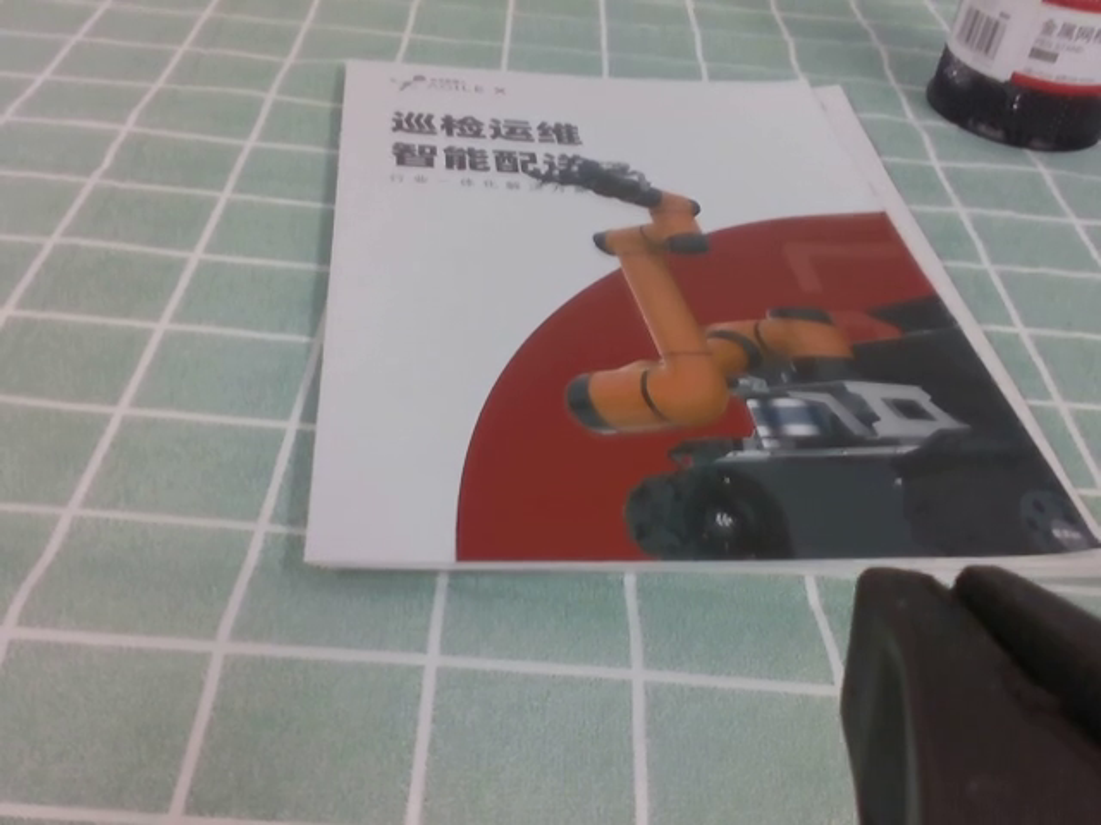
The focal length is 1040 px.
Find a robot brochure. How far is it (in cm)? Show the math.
Location: (647, 322)
Opposite edges: (327, 313), (980, 332)
Size in pixels = sqrt((980 - 327)**2 + (332 - 313)**2) = 653 px
True size ~ 22.6 cm
Distance = focal length * true size / size in pixels = 1040 * 22.6 / 653 = 36.0 cm
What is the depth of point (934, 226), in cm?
42.4
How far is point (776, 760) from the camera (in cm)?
23.7
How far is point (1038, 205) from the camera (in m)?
0.445
